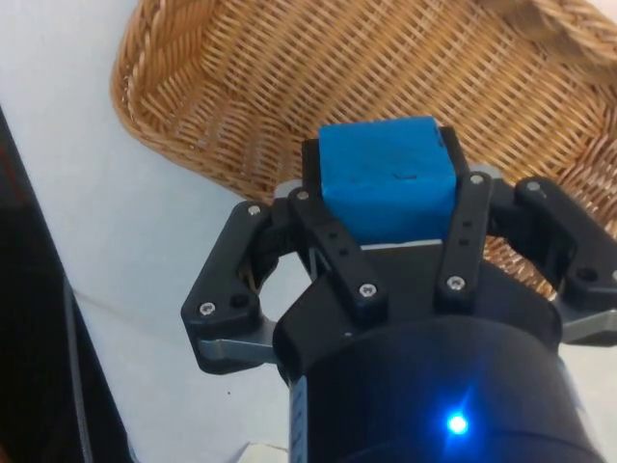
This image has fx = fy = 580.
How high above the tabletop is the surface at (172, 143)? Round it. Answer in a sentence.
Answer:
Its height is 7 cm.
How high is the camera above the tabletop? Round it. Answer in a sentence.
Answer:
The camera is at 35 cm.
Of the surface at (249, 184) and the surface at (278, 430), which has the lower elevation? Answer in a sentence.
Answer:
The surface at (278, 430) is lower.
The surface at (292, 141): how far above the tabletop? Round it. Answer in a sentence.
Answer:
It's 2 cm up.
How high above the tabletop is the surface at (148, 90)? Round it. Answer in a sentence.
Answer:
Its height is 6 cm.
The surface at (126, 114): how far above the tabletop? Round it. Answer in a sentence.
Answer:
Its height is 7 cm.
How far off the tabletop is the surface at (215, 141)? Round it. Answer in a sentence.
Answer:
Its height is 5 cm.
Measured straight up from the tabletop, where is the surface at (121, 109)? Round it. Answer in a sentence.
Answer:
Its height is 7 cm.
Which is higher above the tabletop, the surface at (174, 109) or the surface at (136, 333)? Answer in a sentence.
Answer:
It's the surface at (174, 109).
